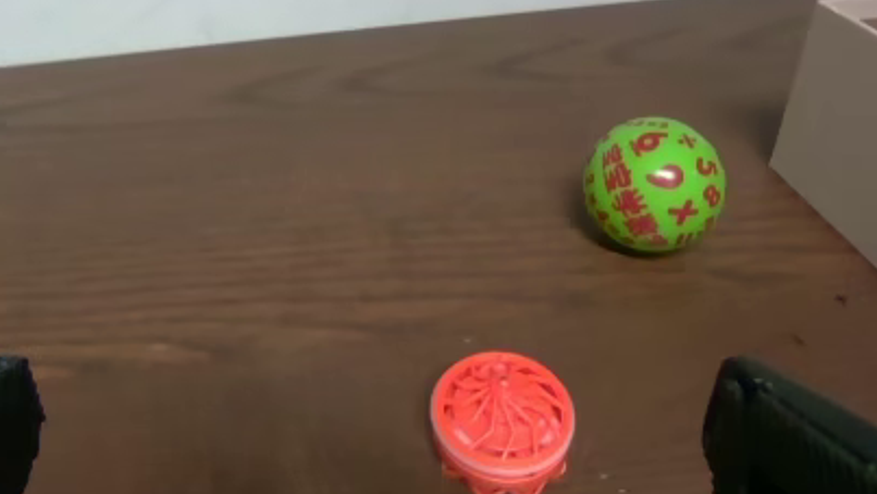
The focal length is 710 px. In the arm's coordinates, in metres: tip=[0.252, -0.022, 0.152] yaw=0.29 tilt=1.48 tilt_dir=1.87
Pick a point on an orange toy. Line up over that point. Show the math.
Orange toy: pixel (501, 403)
Spot straight below the gripper: below the picture
Offset right in the picture ≈ 0.045 m
Offset up in the picture ≈ 0.109 m
Picture right, in the arm's axes = (cos(yaw), sin(yaw)) = (cos(0.29), sin(0.29)) = (0.958, 0.286)
Picture up, in the arm's axes = (-sin(yaw), cos(yaw)) = (-0.286, 0.958)
Move = offset right * picture right + offset up * picture up = 0.045 * (0.958, 0.286) + 0.109 * (-0.286, 0.958) = (0.012, 0.117) m
Goal = tip + move = (0.252, -0.022) + (0.012, 0.117) = (0.264, 0.095) m
Distance to move = sqrt(0.012^2 + 0.117^2) = 0.118 m
Lined up to begin with (within 0.02 m)? 0.118 >= 0.02, so no
